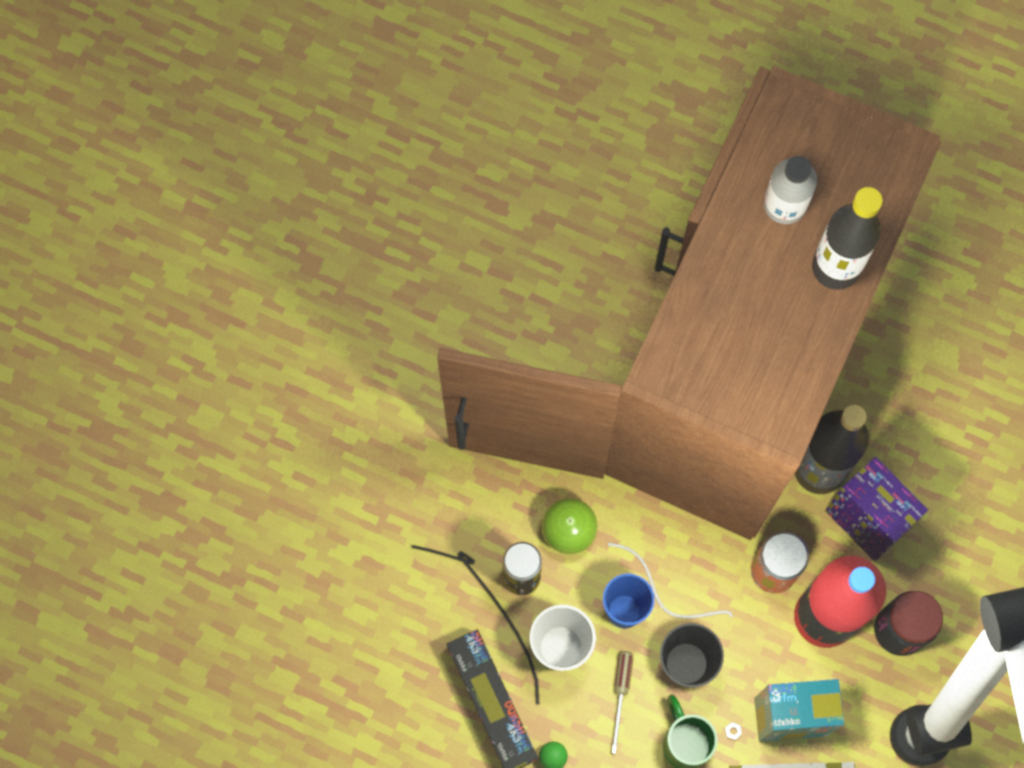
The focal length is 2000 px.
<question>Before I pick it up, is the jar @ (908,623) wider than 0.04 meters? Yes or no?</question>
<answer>yes</answer>
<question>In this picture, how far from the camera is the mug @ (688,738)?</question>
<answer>Its depth is about 2.75 meters.</answer>
